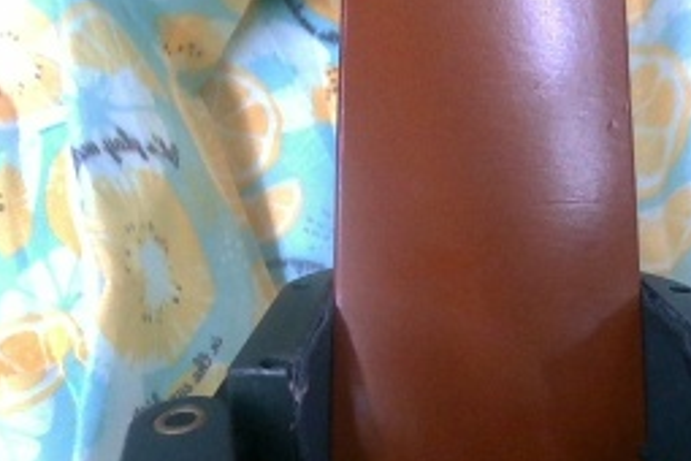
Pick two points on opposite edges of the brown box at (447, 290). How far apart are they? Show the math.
Actual span ≈ 4.3 cm
Endpoints: (337, 290), (638, 290)
Span in the image = 638 − 337 = 301 px
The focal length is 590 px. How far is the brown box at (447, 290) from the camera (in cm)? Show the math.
Depth = focal length × actual span ÷ span in the image = 590 × 4.3 ÷ 301 = 8.4 cm
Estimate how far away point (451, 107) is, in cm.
8.8
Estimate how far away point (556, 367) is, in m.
0.08
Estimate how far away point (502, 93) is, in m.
0.09
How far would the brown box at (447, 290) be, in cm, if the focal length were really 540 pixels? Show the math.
Depth = focal length × actual span ÷ span in the image = 540 × 4.3 ÷ 301 = 7.7 cm
